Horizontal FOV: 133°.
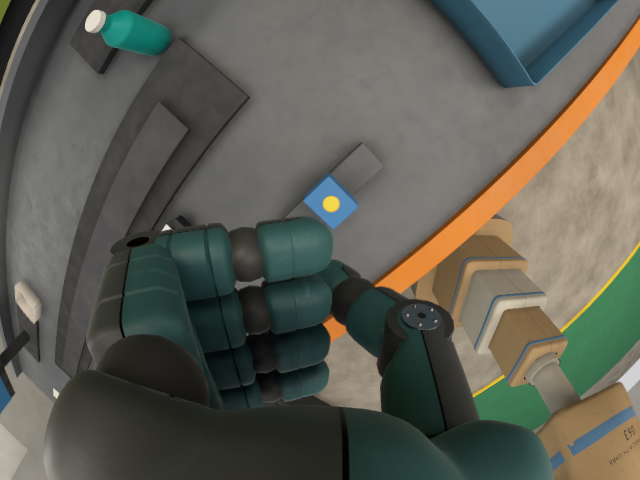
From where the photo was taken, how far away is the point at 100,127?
402 millimetres

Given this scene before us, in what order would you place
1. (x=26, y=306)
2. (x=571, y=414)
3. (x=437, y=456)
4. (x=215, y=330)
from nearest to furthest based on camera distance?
(x=437, y=456), (x=215, y=330), (x=571, y=414), (x=26, y=306)

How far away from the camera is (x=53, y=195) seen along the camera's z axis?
0.464 meters

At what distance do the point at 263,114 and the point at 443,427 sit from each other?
0.439m

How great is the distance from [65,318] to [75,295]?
0.699ft

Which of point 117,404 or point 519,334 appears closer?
point 117,404

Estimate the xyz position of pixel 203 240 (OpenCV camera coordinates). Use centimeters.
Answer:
(-4.2, 0.0, 9.3)

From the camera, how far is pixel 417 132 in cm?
39.9

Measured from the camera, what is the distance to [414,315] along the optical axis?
0.365 feet

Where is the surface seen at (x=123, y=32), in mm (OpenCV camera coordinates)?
(-271, -286, 235)

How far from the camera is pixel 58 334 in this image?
67.0 centimetres

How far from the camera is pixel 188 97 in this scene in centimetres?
37.3

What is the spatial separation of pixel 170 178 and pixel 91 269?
1.144ft

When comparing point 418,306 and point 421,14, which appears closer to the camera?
point 418,306

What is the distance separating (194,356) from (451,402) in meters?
0.077

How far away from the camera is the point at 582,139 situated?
1089 mm

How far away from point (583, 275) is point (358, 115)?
7.684ft

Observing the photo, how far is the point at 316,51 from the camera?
355 millimetres

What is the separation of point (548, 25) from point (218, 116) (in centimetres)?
64.0

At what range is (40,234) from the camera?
0.513 metres

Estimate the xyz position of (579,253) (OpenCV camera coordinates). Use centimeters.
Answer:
(190.9, 9.9, 139.7)

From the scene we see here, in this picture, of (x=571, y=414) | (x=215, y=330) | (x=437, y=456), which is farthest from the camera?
(x=571, y=414)

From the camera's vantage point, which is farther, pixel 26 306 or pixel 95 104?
pixel 26 306
